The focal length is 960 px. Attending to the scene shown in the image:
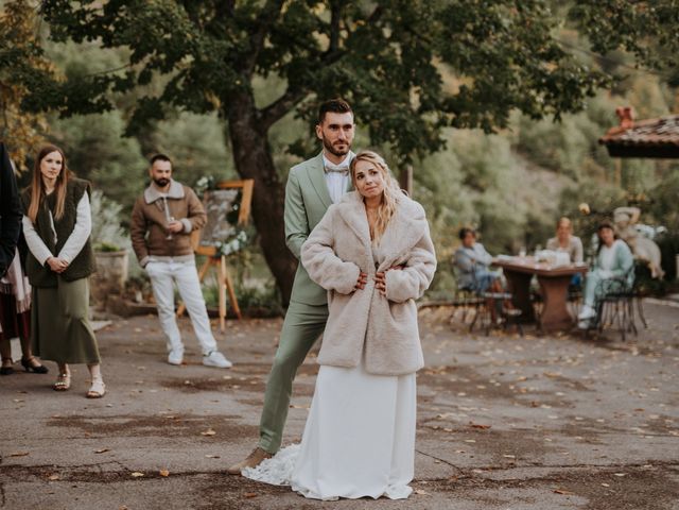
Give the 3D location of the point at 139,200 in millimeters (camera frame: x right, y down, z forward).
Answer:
(-2159, -590, 10359)

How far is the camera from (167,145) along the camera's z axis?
30031 mm

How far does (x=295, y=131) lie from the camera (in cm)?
2925

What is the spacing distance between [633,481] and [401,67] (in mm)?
9961

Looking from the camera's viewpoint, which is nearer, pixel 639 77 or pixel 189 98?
pixel 189 98

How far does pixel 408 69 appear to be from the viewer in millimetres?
15039

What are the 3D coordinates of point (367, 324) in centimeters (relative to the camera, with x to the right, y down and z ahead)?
(15, 38, 519)

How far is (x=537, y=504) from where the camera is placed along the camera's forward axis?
5.28 metres

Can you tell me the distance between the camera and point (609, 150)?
65.4 feet

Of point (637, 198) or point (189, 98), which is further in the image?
point (637, 198)

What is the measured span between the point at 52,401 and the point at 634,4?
34.9 ft

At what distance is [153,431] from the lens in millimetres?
6848

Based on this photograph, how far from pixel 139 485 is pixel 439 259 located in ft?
55.7

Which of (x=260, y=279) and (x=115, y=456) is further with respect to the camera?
(x=260, y=279)

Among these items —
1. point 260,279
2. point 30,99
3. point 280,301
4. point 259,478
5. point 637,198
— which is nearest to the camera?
point 259,478

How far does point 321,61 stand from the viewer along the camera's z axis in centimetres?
1523

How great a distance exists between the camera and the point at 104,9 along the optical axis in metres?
13.2

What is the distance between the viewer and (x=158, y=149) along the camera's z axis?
2975 centimetres

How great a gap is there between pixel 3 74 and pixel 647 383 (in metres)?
10.1

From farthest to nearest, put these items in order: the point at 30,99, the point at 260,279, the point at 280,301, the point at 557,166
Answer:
the point at 557,166 > the point at 260,279 > the point at 280,301 > the point at 30,99

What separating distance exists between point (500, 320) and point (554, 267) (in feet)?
5.39

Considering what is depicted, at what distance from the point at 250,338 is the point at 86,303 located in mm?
5664

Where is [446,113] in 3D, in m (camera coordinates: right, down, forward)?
(1.74, -2.31, 15.66)
